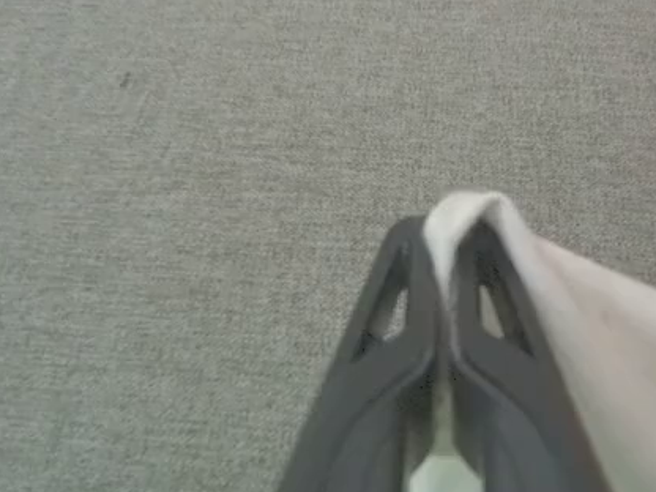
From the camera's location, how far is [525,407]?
7.2 centimetres

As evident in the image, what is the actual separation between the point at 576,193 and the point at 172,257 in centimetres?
8.8

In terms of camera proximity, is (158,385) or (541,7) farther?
(541,7)

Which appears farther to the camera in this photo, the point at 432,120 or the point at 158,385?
the point at 432,120

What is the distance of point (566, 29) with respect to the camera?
203mm

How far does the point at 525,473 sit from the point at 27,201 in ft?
0.498

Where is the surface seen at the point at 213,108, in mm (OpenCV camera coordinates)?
(-29, -35, 200)

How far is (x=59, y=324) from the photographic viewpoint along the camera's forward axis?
0.170 metres

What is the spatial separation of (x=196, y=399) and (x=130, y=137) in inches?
2.86

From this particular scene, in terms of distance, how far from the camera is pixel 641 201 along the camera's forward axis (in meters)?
0.164

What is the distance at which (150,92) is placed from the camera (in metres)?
0.207

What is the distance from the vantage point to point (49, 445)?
156mm

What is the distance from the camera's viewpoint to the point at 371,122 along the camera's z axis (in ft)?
0.624

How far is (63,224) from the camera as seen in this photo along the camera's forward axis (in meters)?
0.185

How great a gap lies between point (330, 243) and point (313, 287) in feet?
0.036

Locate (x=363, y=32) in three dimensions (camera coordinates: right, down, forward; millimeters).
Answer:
(9, -59, 212)

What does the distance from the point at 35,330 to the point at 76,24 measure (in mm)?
100

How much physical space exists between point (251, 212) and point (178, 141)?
31 millimetres

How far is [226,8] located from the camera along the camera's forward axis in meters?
0.226

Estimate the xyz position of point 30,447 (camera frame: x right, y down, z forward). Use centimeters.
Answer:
(-5.2, 3.5, 15.7)
